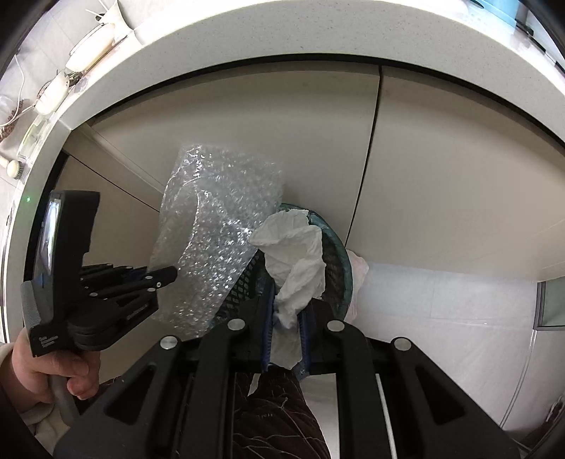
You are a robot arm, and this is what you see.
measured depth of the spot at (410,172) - 20.7cm
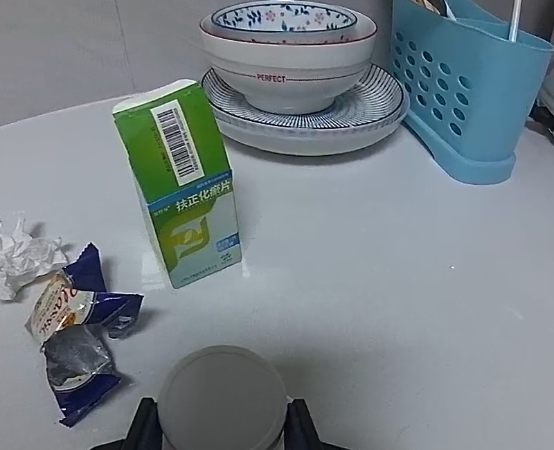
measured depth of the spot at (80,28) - 38.5cm
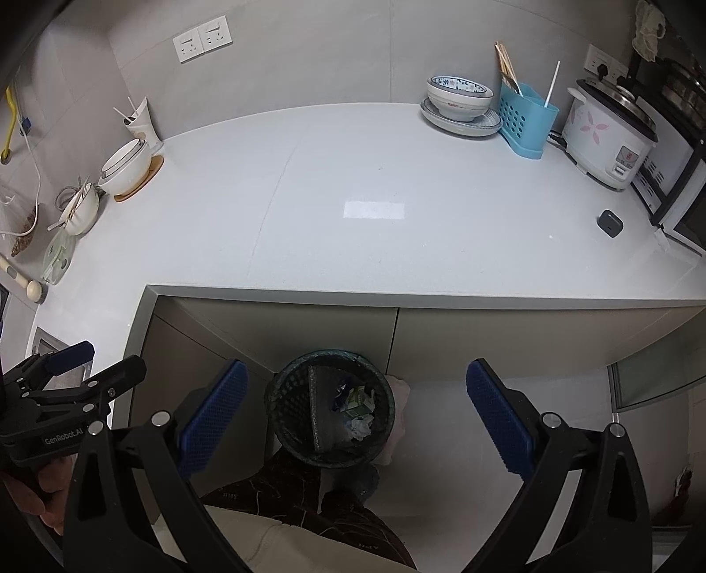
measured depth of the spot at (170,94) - 50.5cm
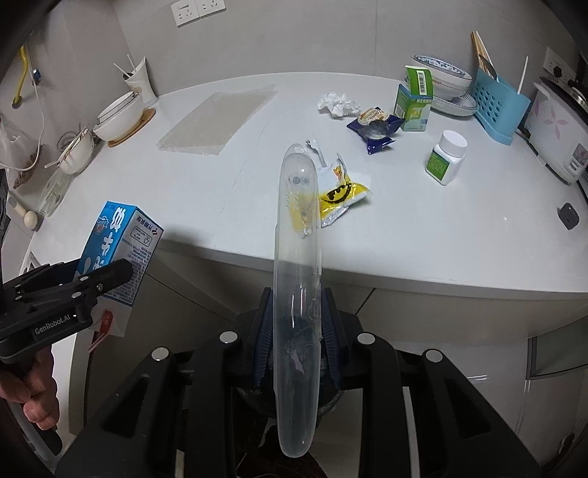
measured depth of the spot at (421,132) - 33.0cm
